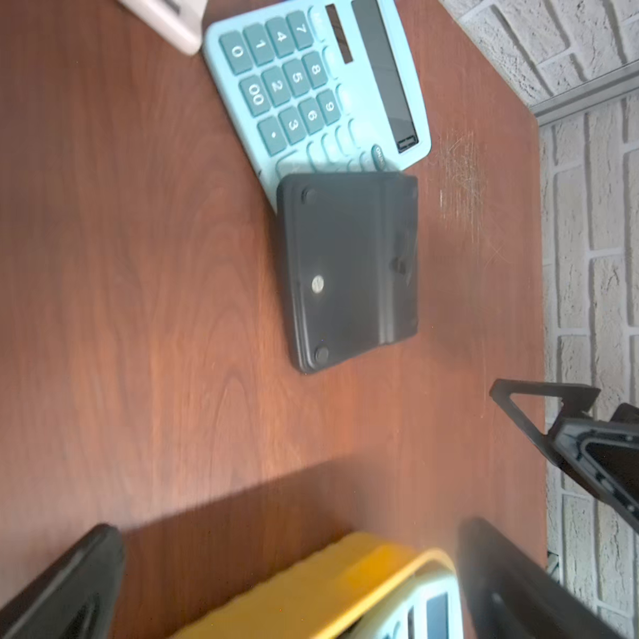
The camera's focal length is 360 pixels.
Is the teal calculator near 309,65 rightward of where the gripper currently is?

yes

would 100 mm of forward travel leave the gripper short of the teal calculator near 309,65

yes

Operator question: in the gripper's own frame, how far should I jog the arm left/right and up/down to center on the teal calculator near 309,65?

right: 10 mm, up: 125 mm

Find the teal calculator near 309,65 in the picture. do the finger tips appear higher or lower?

lower

